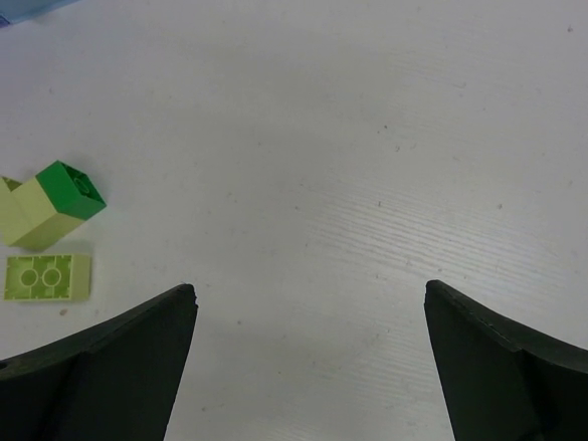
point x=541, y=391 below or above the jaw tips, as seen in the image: below
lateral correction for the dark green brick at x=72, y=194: left
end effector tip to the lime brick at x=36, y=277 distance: 22.3 cm
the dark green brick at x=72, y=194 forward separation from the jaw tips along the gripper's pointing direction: 11.3 cm
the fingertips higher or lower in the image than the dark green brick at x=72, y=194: lower
